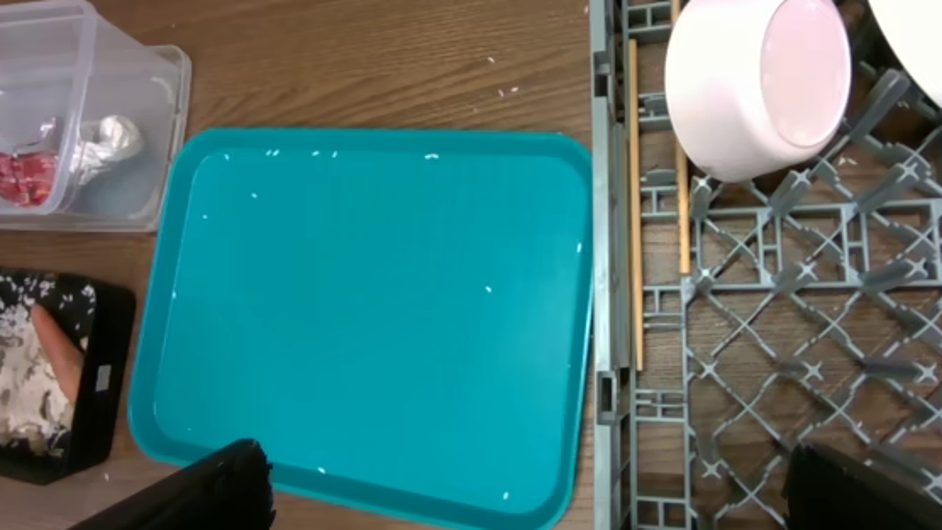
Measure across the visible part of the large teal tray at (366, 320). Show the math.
True span ≈ 30.5 cm
Edge pixels: (343, 503), (390, 130)
Span in pixels = √((390 − 343)² + (503 − 130)²) = 376 px
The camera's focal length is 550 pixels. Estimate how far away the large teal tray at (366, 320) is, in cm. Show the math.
Distance = focal length × true span / span in pixels = 550 × 30.5 / 376 = 44.6 cm
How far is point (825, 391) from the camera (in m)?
0.35
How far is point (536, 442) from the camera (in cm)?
40.5
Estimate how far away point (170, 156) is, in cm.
53.1
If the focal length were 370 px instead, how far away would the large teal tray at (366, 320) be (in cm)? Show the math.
Distance = focal length × true span / span in pixels = 370 × 30.5 / 376 = 30.0 cm
